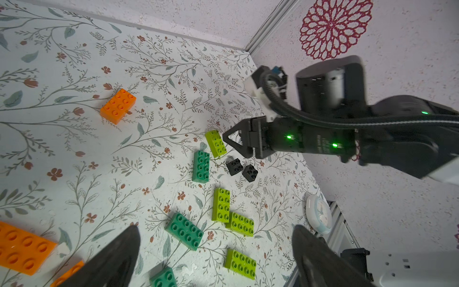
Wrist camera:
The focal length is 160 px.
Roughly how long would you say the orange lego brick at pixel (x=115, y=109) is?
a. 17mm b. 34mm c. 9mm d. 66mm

d

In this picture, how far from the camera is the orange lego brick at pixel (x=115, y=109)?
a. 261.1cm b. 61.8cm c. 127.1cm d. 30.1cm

d

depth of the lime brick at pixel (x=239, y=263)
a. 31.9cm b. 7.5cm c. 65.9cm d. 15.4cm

a

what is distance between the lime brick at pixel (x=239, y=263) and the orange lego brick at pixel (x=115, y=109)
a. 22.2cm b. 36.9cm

b

